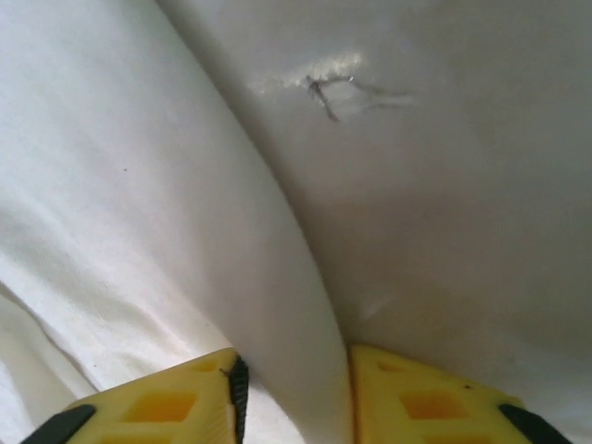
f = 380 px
Q: Find the distance between pixel column 57, row 387 and the camera.
A: 15.8cm
Q: Estimate how far from the lens the t-shirt at pixel column 133, row 202 is.
A: 8.5cm
Q: How far is the t-shirt at pixel column 133, row 202 from pixel column 180, row 251?
A: 1.5cm
Q: Roughly how far is pixel column 462, row 242 from pixel column 112, row 275 in the actual scene?
A: 9.0cm
Q: how far pixel column 427, row 305 from pixel column 444, row 406
A: 1.9cm
Q: Is it more than 10cm from the camera to pixel column 462, row 242? Yes or no?
A: no
Q: Can you estimate how far pixel column 13, row 240 is from pixel column 57, row 387?
A: 7.9cm
